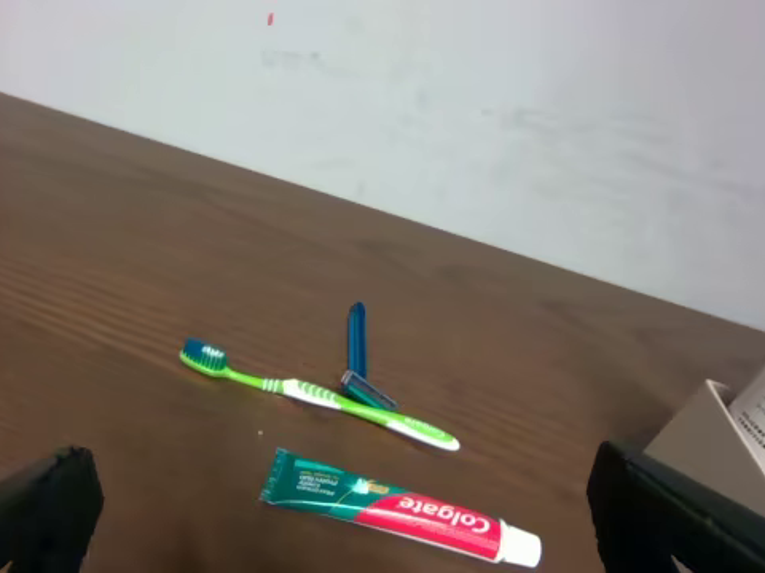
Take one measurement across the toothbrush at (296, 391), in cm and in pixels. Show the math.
Actual size: about 18.4 cm
Endpoints: (183, 350), (457, 450)
Apparent size = sqrt((457 - 183)^2 + (450 - 350)^2) = 292 px
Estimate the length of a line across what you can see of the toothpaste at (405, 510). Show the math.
Actual size: about 2.1 cm
Endpoints: (398, 533), (411, 492)
Apparent size = sqrt((411 - 398)^2 + (533 - 492)^2) = 43 px
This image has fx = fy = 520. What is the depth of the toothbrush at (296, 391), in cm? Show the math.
Distance from the camera = focal length * actual size / apparent size = 520 * 18.4 / 292 = 32.8 cm
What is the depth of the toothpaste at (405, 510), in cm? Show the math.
Distance from the camera = focal length * actual size / apparent size = 520 * 2.1 / 43 = 25.4 cm
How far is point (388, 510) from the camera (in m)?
0.263
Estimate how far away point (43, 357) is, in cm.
30.9
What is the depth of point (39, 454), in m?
0.257
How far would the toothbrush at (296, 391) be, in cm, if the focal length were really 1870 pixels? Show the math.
Distance from the camera = focal length * actual size / apparent size = 1870 * 18.4 / 292 = 117.8 cm
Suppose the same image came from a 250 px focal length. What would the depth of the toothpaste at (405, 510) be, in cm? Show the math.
Distance from the camera = focal length * actual size / apparent size = 250 * 2.1 / 43 = 12.2 cm
